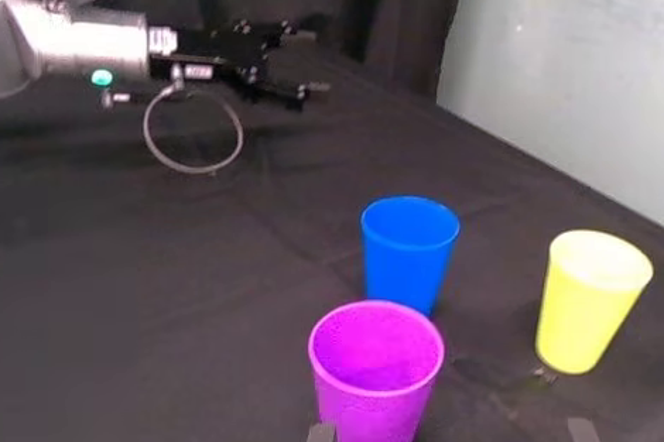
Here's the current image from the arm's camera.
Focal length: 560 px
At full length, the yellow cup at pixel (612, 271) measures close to 10 centimetres.
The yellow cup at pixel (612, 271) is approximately 5 centimetres in width.
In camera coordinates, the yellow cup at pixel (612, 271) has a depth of 37 centimetres.
